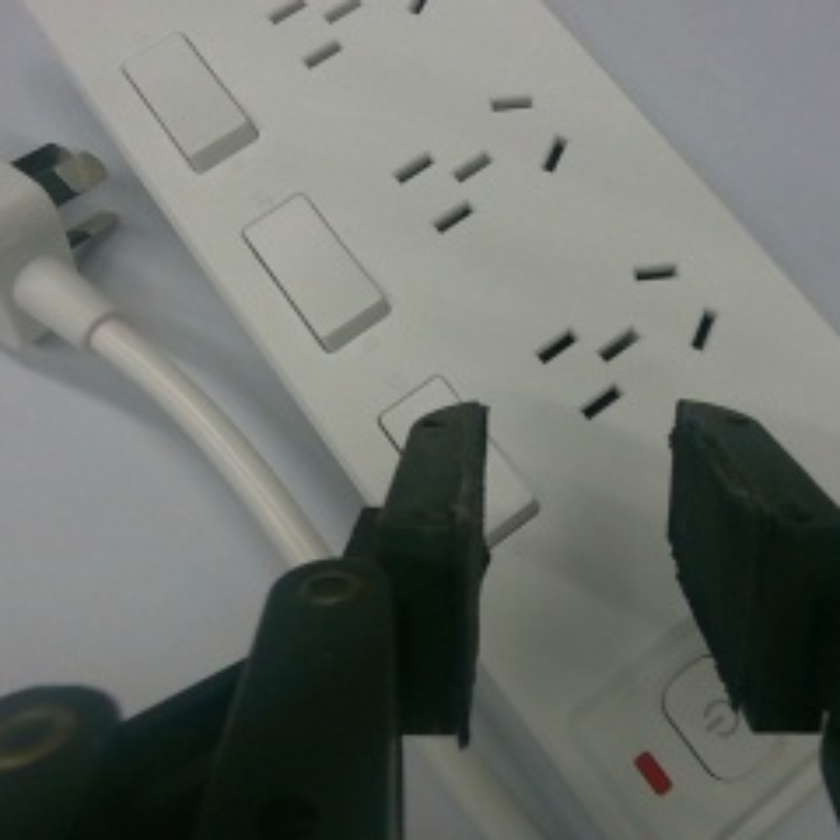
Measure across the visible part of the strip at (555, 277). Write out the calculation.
Actual size ≈ 8.5 cm
Endpoints: (340, 464), (687, 164)
Size in pixels = sqrt((687 - 340)^2 + (464 - 164)^2) = 459 px
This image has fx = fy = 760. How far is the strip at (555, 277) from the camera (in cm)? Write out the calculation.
Distance = focal length * actual size / size in pixels = 760 * 8.5 / 459 = 14.1 cm
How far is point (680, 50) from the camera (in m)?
0.179
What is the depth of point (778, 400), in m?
0.133
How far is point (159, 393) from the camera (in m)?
0.136
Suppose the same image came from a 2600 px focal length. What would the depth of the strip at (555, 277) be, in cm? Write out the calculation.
Distance = focal length * actual size / size in pixels = 2600 * 8.5 / 459 = 48.1 cm
